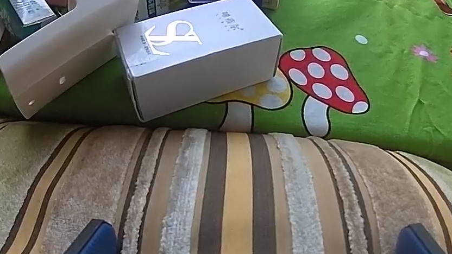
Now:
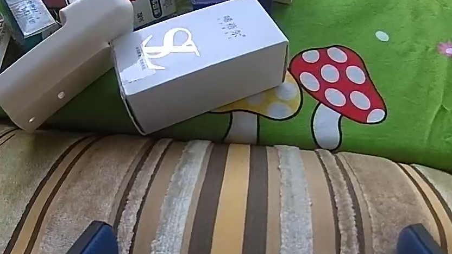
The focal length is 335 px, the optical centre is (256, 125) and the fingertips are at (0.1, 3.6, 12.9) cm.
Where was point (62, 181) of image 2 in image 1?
[64, 168]
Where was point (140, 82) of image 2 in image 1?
[146, 65]
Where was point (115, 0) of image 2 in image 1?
out of view
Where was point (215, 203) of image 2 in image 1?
[222, 183]
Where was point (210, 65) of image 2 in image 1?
[212, 52]
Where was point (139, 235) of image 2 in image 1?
[149, 216]
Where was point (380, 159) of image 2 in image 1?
[371, 147]
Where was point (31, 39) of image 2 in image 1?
[30, 28]
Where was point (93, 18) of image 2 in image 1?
[101, 4]
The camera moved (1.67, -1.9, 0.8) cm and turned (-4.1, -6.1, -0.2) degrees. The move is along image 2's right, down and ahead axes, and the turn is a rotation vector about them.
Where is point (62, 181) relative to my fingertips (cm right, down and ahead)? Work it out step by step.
Same point in image 1: (64, 168)
Lens distortion: large, but it has little effect on this depth
With the camera's turn undone = (64, 168) rotated by (4.1, 6.1, 0.2) degrees = (110, 142)
Parallax in x = 110 - 62 = 48 px
Pixels from centre = 110 - 256 = -146 px
Depth = (focal length * move right - pixels from centre * move ahead) / parallax = (335 * 1.67 - (-146) * 0.8) / 48 = (559.45 - (-116.8)) / 48 = 676.25 / 48 = 14.1 cm
Right of the camera: about -9.4 cm
Down from the camera: about 2.7 cm
From the fingertips = (right, down, depth) - fingertips = (-9.4, 2.7, 14.1) - (0.1, 3.6, 12.9) = (-9.5, -0.9, 1.2) cm
Between the fingers? no
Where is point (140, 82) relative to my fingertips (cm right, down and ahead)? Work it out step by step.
Same point in image 1: (146, 65)
Lens distortion: small
With the camera's turn undone = (146, 65) rotated by (4.1, 6.1, 0.2) degrees = (183, 42)
Parallax in x = 183 - 140 = 43 px
Pixels from centre = 183 - 256 = -73 px
Depth = (focal length * move right - pixels from centre * move ahead) / parallax = (335 * 1.67 - (-73) * 0.8) / 43 = (559.45 - (-58.4)) / 43 = 617.85 / 43 = 14.4 cm
Right of the camera: about -5.2 cm
Down from the camera: about -1.9 cm
From the fingertips = (right, down, depth) - fingertips = (-5.2, -1.9, 14.4) - (0.1, 3.6, 12.9) = (-5.3, -5.5, 1.5) cm
Between the fingers? no
